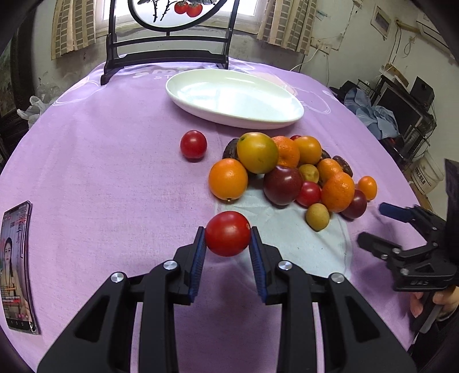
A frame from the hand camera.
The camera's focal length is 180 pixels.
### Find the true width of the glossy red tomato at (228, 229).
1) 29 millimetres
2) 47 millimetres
1)

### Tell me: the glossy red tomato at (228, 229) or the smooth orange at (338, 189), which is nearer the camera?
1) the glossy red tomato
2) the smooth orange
1)

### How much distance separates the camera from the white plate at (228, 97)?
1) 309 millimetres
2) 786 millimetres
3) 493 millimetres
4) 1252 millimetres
1)

